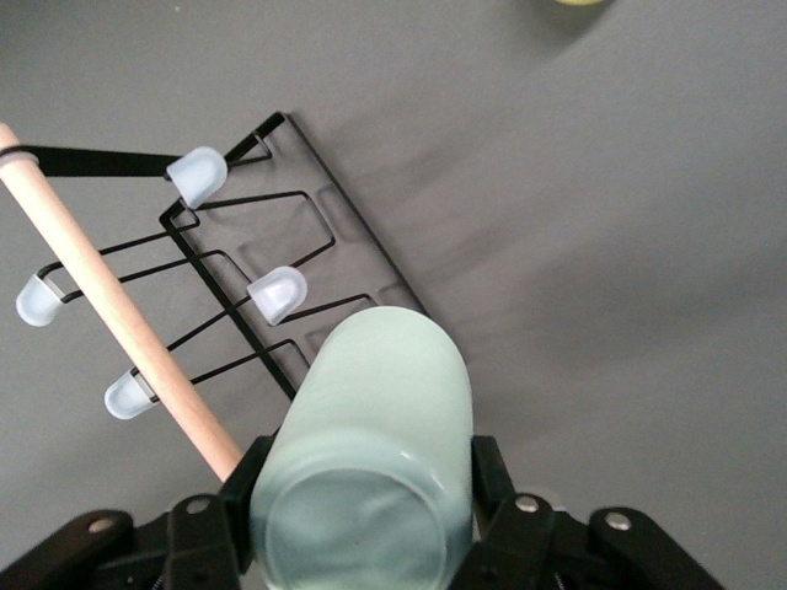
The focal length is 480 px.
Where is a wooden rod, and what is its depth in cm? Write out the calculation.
Pixel: (28, 184)
Endpoints: (107, 326), (134, 306)
Size in pixels = √((134 − 107)² + (326 − 306)²) = 34 px
True size ≈ 1.3 cm
Distance = focal length × true size / size in pixels = 480 × 1.3 / 34 = 18.4 cm
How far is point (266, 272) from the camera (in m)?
0.372
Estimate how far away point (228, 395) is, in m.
0.401
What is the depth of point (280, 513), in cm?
11.3
